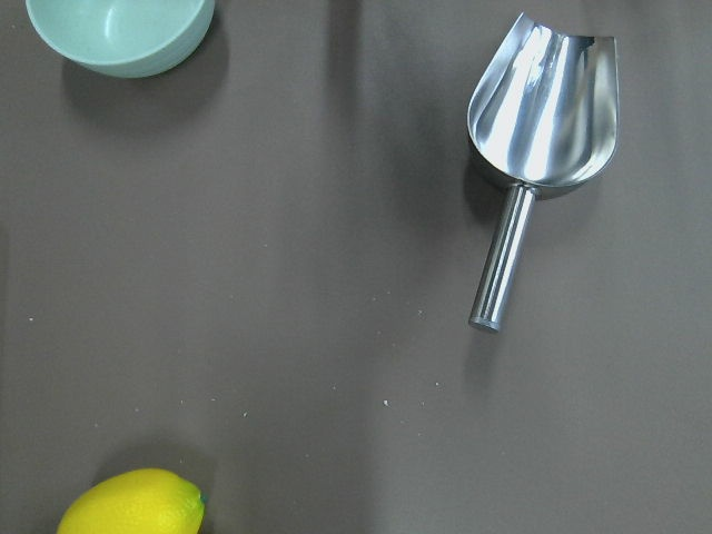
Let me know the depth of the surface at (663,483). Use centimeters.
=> 33.0 centimeters
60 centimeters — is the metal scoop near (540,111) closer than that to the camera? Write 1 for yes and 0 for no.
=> 1
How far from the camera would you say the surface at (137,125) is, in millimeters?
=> 397 millimeters
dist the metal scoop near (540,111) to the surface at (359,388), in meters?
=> 0.229 meters
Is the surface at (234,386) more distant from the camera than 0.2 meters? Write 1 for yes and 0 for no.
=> 1
